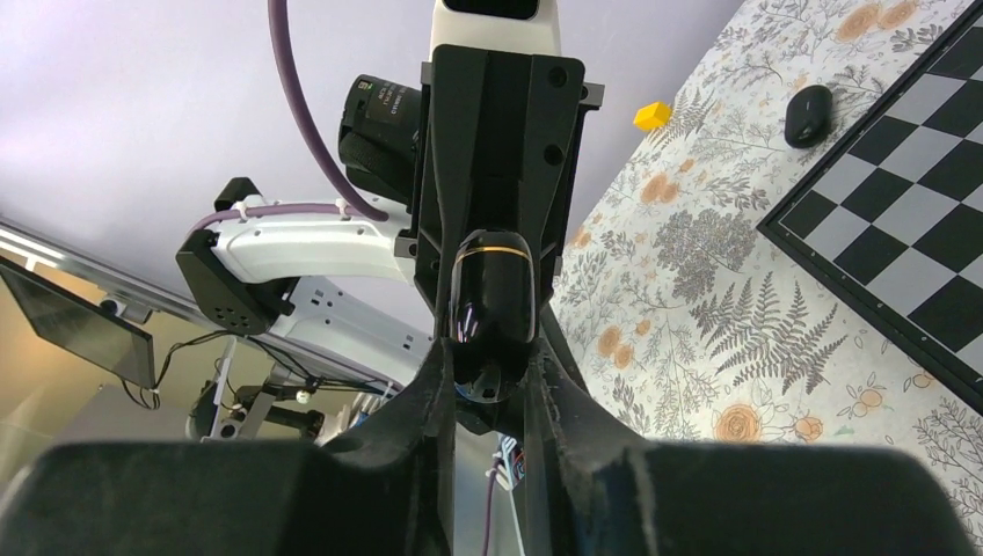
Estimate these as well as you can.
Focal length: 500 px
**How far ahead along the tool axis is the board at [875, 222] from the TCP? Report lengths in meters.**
Approx. 0.17 meters

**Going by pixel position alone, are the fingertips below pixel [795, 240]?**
Yes

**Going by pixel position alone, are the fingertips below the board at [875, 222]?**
Yes

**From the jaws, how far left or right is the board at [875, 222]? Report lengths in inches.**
Right by 11 inches

